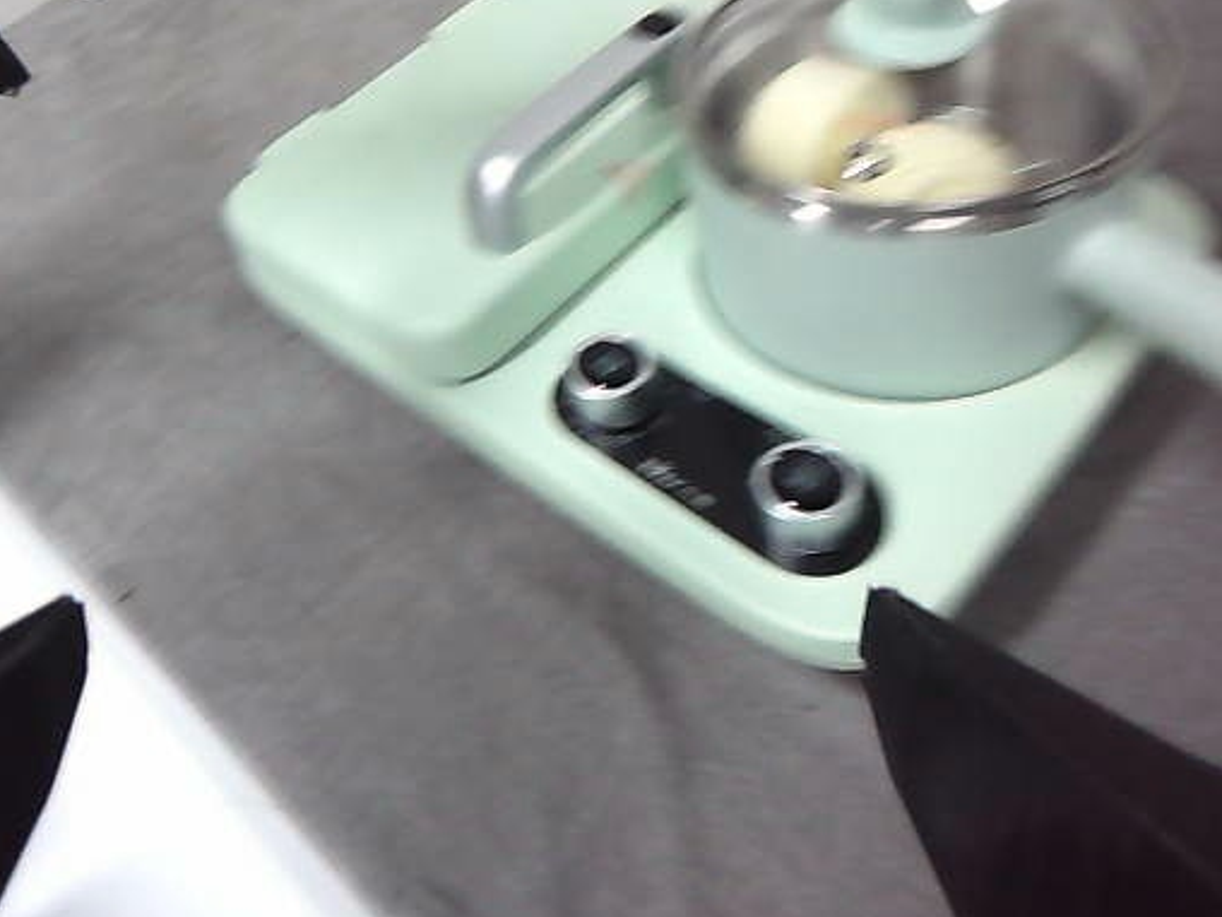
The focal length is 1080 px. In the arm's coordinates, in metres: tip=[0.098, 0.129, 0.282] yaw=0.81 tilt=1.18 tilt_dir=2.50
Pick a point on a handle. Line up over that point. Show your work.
Handle: at (515, 152)
Going straight down, the gripper lands: below the image
Gap right in the image ≈ -0.019 m
Gap up in the image ≈ 0.297 m
Image right, in the arm's axes = (cos(yaw), sin(yaw)) = (cos(0.81), sin(0.81)) = (0.689, 0.724)
Image up, in the arm's axes = (-sin(yaw), cos(yaw)) = (-0.724, 0.689)
Move = gap right · image right + gap up · image up = -0.019 · (0.689, 0.724) + 0.297 · (-0.724, 0.689) = (-0.228, 0.191) m
Goal = tip + move = (0.098, 0.129) + (-0.228, 0.191) = (-0.130, 0.320) m
Length of the move = √((-0.228)² + 0.191²) = 0.297 m
Lined up before moving (within 0.02 m)? 0.297 ≥ 0.02, so no
